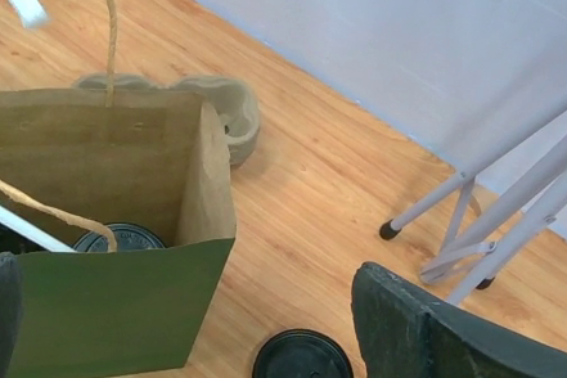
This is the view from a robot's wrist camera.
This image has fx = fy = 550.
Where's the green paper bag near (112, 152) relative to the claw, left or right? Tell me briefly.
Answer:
Left.
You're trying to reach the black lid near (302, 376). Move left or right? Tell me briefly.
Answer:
I'd say right.
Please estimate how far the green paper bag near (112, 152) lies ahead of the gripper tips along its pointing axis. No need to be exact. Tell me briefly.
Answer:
That'd be 0.20 metres.
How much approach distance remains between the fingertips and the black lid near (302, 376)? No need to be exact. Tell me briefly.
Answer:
0.12 metres or so.
